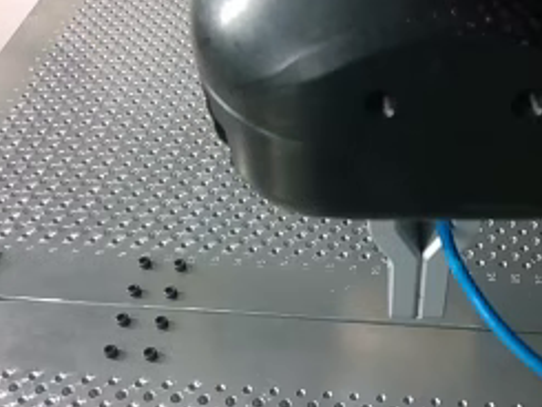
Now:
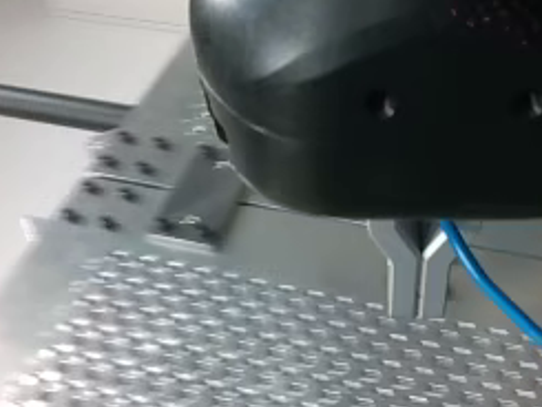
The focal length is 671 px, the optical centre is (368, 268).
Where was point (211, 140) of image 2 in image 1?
out of view
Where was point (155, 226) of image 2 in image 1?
out of view
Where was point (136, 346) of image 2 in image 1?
out of view
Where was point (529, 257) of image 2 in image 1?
[233, 315]
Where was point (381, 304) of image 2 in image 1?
[97, 376]
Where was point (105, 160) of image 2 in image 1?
out of view
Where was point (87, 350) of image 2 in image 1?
out of view
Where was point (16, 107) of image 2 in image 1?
out of view
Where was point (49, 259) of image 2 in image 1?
out of view
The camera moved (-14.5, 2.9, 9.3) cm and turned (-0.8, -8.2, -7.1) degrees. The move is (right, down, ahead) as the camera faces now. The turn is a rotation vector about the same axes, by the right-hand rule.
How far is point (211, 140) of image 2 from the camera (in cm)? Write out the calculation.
Match in image 1: out of view, so can't triangulate
Depth ≈ 54.2 cm
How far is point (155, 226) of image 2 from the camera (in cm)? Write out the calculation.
Match in image 1: out of view, so can't triangulate
Depth ≈ 47.7 cm
